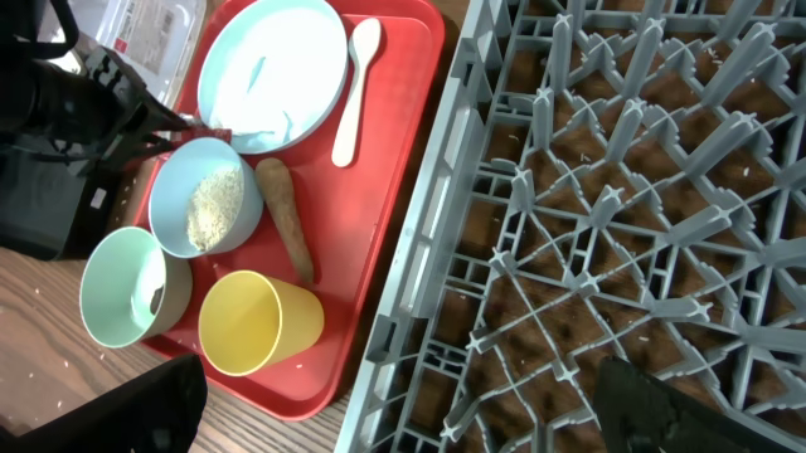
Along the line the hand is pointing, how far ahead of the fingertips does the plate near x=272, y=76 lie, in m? 0.400 metres
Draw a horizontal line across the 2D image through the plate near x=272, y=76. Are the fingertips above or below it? below
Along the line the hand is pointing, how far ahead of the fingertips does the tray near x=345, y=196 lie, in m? 0.291 metres
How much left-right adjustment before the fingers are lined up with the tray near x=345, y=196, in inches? 2.1 inches left
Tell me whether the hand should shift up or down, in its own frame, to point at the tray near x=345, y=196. down
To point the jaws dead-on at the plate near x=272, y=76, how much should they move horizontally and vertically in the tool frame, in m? 0.141 metres left, then 0.035 metres up
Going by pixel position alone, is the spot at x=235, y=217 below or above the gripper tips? above
